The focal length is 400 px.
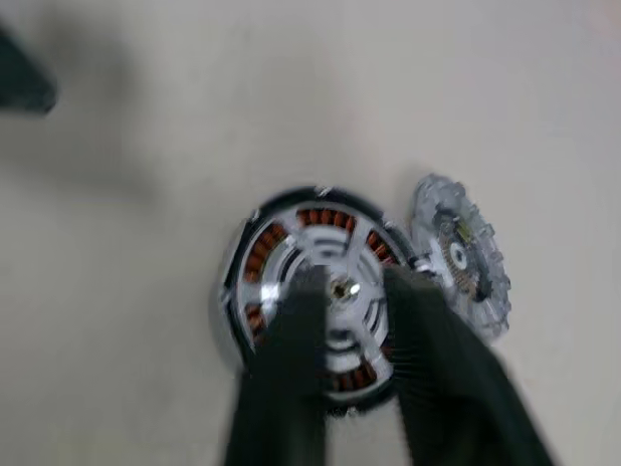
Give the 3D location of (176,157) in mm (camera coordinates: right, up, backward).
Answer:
(-58, 33, -172)

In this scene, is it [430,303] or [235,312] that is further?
[235,312]

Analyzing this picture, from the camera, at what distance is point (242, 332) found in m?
0.140

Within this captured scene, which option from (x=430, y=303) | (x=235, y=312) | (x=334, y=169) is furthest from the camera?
(x=334, y=169)

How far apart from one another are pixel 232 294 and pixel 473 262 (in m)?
0.141

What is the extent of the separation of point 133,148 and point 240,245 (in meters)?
0.065

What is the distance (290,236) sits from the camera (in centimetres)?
16.1

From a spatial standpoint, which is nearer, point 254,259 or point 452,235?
point 254,259

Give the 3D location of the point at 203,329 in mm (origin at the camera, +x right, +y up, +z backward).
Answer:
(-42, -38, -156)

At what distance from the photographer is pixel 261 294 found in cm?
14.8

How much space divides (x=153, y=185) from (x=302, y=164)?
0.243ft

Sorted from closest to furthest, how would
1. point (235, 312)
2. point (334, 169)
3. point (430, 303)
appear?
point (430, 303)
point (235, 312)
point (334, 169)

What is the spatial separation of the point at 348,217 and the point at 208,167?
6.7cm

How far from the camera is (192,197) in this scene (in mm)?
171

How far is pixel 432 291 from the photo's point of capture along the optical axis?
0.079 meters

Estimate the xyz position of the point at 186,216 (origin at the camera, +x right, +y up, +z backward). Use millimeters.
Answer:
(-52, 7, -167)

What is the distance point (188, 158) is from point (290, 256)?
0.213 ft

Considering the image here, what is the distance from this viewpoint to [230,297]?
14.2 centimetres

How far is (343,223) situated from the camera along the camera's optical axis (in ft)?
0.565

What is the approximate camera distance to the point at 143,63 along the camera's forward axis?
180 mm

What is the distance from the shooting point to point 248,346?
13.9cm

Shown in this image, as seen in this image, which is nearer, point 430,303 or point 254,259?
point 430,303
